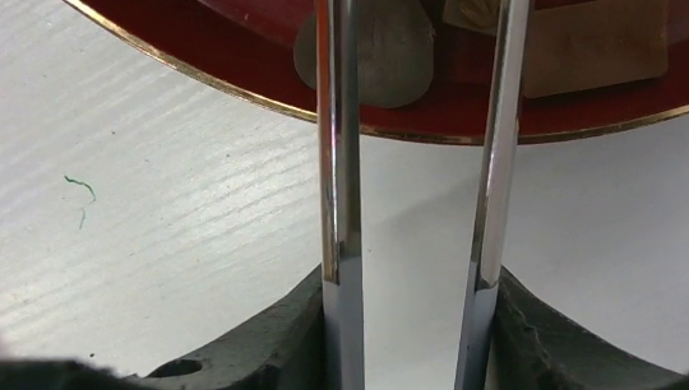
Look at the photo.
What's nearer the camera in this picture, the spot at 86,177 or the spot at 277,342? Reply in plain English.
Answer:
Of the spot at 86,177 and the spot at 277,342, the camera is closer to the spot at 277,342.
Let me know the depth of the spot at 181,375. Reply in plain English.
Answer:
From where the picture was taken, the spot at 181,375 is about 7.2 cm away.
Could you estimate how far the spot at 568,75 is from the camera? Reply in plain English.
Answer:
The distance between the lens and the spot at 568,75 is 13.2 cm.
Which is farther from the spot the photo was taken from, the spot at 188,57 or the spot at 207,381? Reply in plain English.
Answer:
Comparing how far the spot at 188,57 and the spot at 207,381 are from the camera, the farther is the spot at 188,57.
